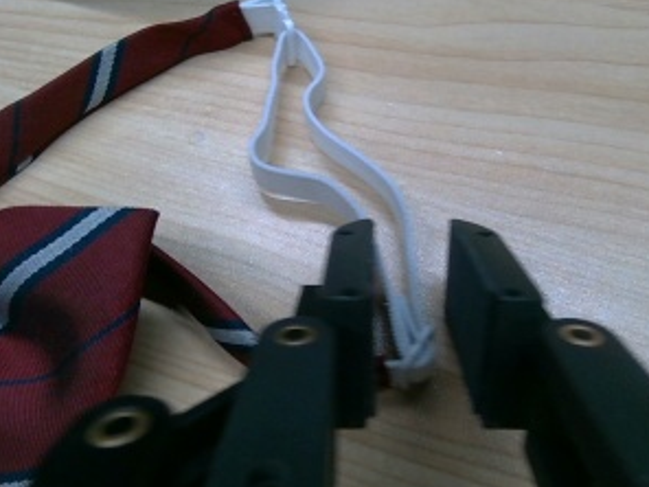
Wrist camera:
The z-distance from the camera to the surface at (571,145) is 0.13 metres.
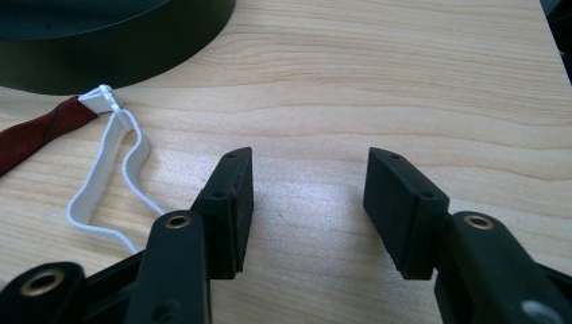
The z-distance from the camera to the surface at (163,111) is 0.13 metres.
